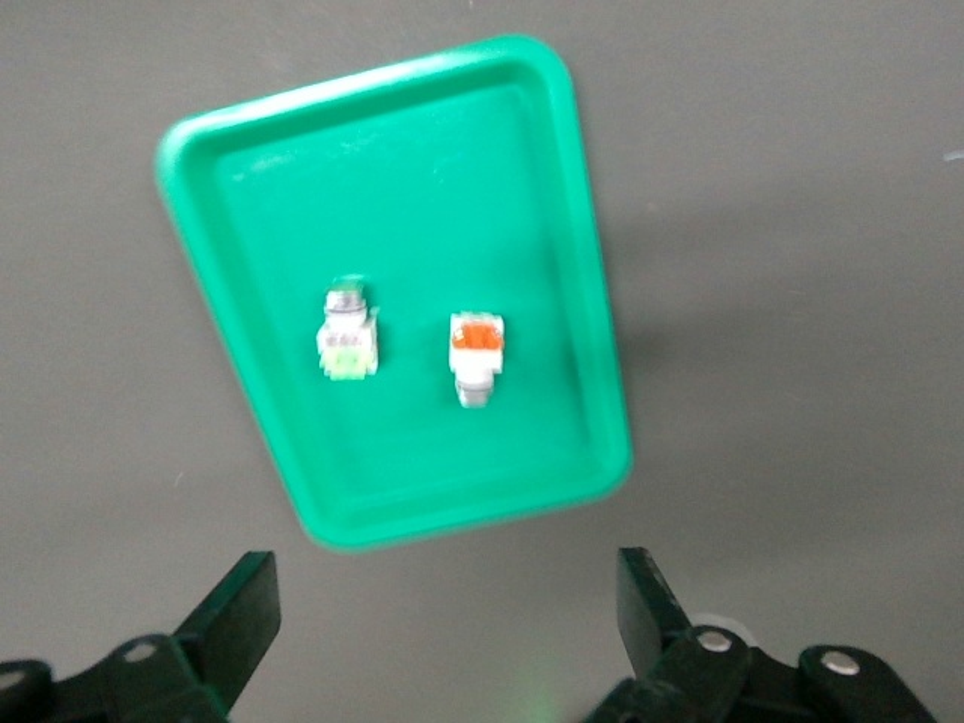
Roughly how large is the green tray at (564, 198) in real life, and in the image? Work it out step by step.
Actual size: about 33.3 cm
Opposite edges: (350, 75), (463, 527)
Size in pixels = sqrt((463 - 350)^2 + (527 - 75)^2) = 466 px
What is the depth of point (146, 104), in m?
0.372
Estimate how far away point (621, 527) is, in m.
0.508
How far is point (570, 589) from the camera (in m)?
0.532
